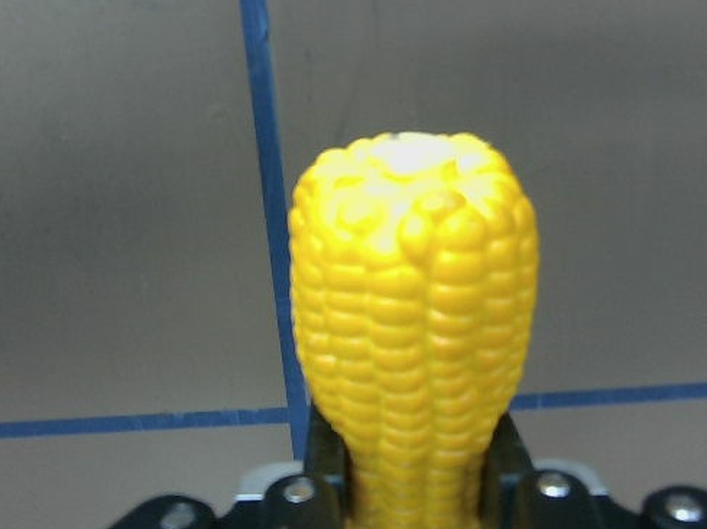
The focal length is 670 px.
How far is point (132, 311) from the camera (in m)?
0.313
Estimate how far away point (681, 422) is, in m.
0.332
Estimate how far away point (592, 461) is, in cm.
34.1
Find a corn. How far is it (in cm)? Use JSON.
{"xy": [414, 239], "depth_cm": 10.9}
